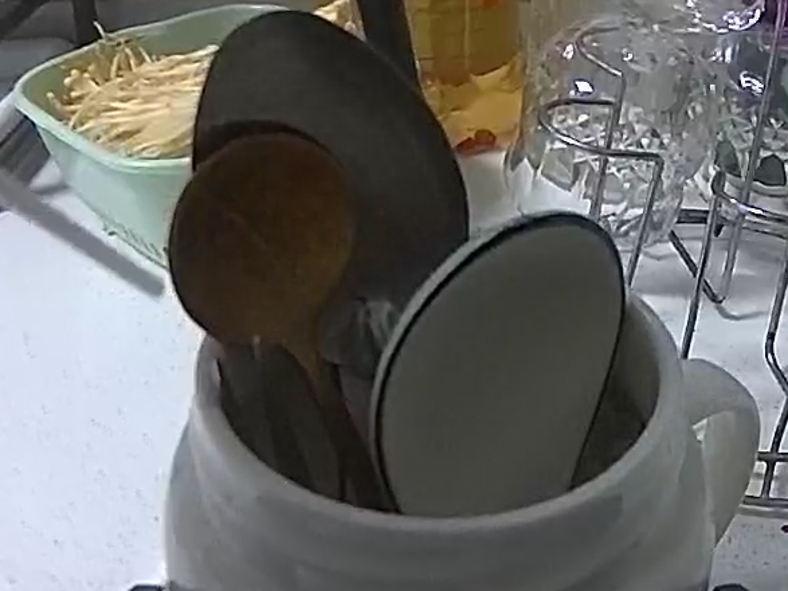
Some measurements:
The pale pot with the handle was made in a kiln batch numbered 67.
**Question:** the object @ (262, 243) how wide
Tell me briefly.
**Answer:** About 2.1 cm across.

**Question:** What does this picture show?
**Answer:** It shows a pale mug-like pot holding several utensils on a white speckled counter, with a light green container, clear glassware and a wire rack behind it.

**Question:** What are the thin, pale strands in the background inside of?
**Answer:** They are in a light green container.

**Question:** Give me the range from the camera to the object @ (332, 126). Tell me briefly.
**Answer:** 10.6 cm from the camera.

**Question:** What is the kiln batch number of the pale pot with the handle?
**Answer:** Batch 67

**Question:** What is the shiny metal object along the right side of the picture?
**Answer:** It is a wire rack.

**Question:** In the actual world, the object @ (498, 364) is how far from the object @ (332, 126)? Tell me briefly.
**Answer:** Somewhere around 3.3 cm.

